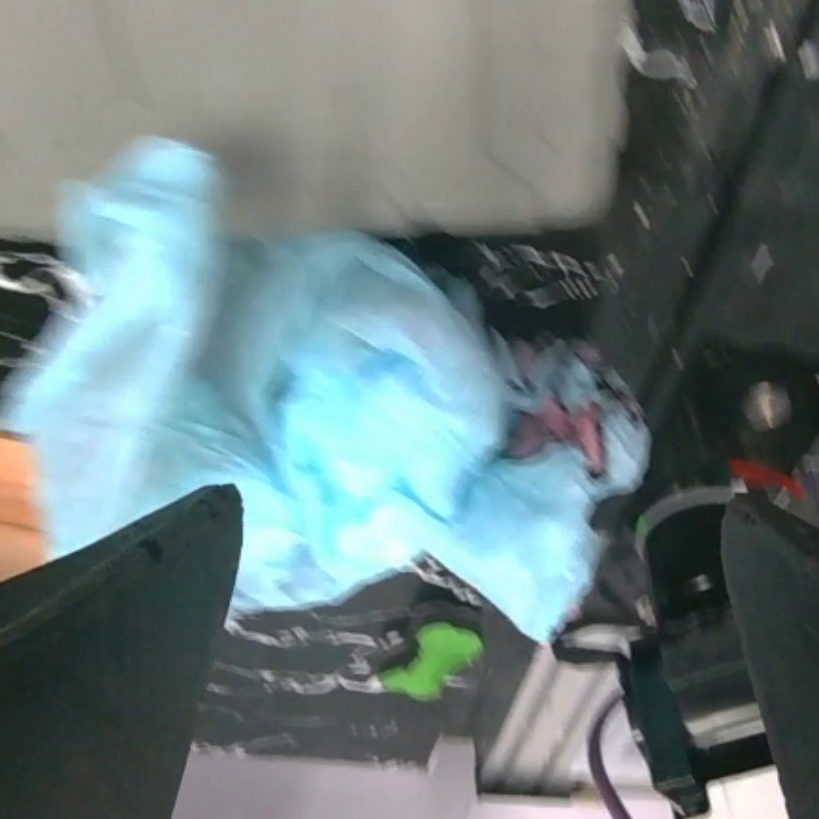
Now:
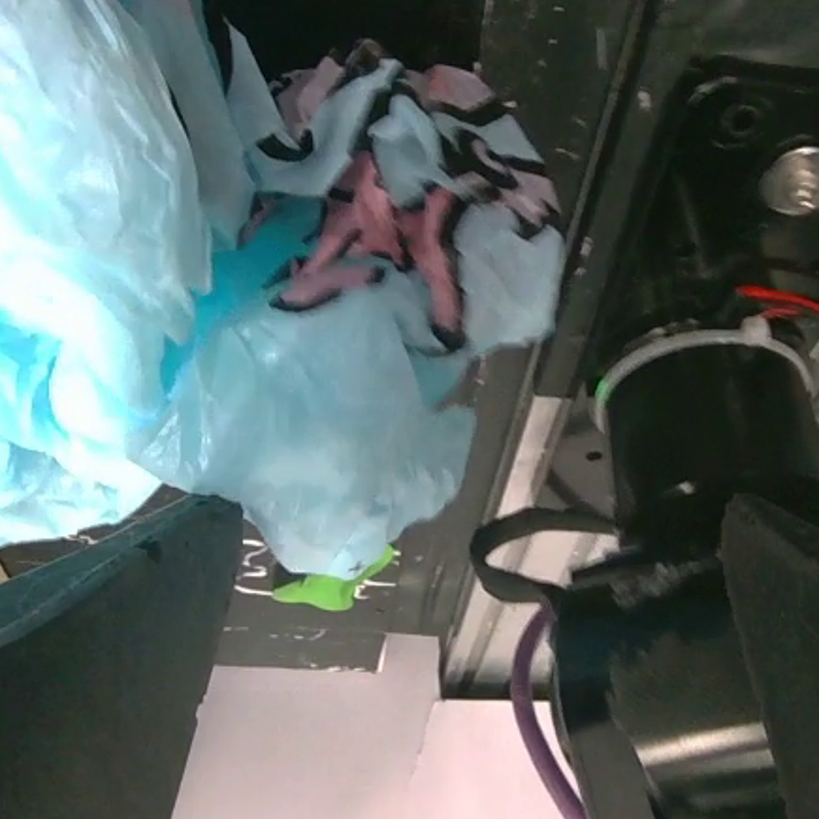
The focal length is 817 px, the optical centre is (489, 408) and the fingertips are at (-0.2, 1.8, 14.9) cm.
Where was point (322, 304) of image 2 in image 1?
[536, 462]
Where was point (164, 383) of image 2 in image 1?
[466, 496]
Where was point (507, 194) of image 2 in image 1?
[625, 402]
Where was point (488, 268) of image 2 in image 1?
[618, 439]
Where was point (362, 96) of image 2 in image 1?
[551, 357]
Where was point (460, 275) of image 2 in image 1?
[604, 443]
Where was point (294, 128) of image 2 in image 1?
[520, 375]
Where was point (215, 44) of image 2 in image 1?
[488, 335]
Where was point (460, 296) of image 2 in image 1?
[604, 454]
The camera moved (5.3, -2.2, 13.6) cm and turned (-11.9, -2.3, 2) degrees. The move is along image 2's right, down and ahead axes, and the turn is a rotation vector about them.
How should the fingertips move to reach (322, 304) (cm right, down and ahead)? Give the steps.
Same point in image 1: (536, 462)
Lens distortion: small
Corrected for the turn = (536, 462) rotated by (11.9, 2.3, -2) degrees = (569, 289)
Shift in x = 569 - 322 = 247 px
Pixels from centre = 569 - 489 = 80 px
Depth = (focal length * move right - pixels from centre * move ahead) / shift = (817 * 5.3 - 80 * 13.6) / 247 = (4330.1 - 1088) / 247 = 3242.1 / 247 = 13.1 cm
Right of the camera = (x - centre x) * depth / focal length = (322 - 489) * 13.1 / 817 = -2.7 cm
Down from the camera = (y - centre y) * depth / focal length = (304 - 408) * 13.1 / 817 = -1.7 cm
Offset = (right, down, depth) - fingertips = (-2.7, -1.7, 13.1) - (-0.2, 1.8, 14.9) = (-2.5, -3.5, -1.8) cm
Would the fingertips close on that exact spot? no
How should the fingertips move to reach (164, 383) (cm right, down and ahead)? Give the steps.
Same point in image 1: (466, 496)
Lens distortion: small
Corrected for the turn = (466, 496) rotated by (11.9, 2.3, -2) degrees = (499, 326)
Shift in x = 499 - 164 = 335 px
Pixels from centre = 499 - 489 = 10 px
Depth = (focal length * move right - pixels from centre * move ahead) / shift = (817 * 5.3 - 10 * 13.6) / 335 = (4330.1 - 136) / 335 = 4194.1 / 335 = 12.5 cm
Right of the camera = (x - centre x) * depth / focal length = (164 - 489) * 12.5 / 817 = -5.0 cm
Down from the camera = (y - centre y) * depth / focal length = (383 - 408) * 12.5 / 817 = -0.4 cm
Offset = (right, down, depth) - fingertips = (-5.0, -0.4, 12.5) - (-0.2, 1.8, 14.9) = (-4.8, -2.2, -2.4) cm
Would the fingertips close on that exact spot? no
